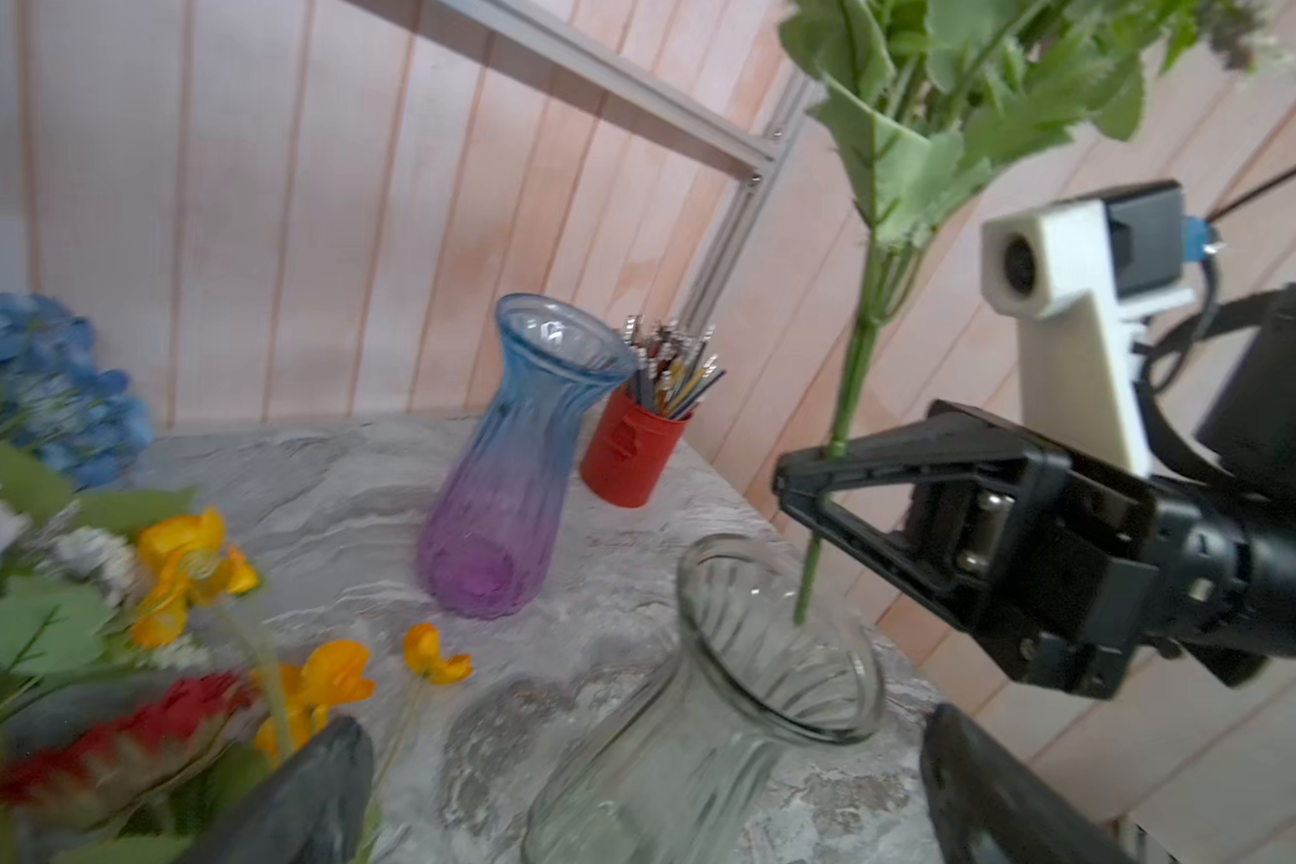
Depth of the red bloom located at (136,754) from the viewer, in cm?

24.1 cm

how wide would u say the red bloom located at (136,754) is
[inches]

1.3 in

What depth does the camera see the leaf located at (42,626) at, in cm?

24.8 cm

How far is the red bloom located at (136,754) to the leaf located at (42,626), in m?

0.070 m

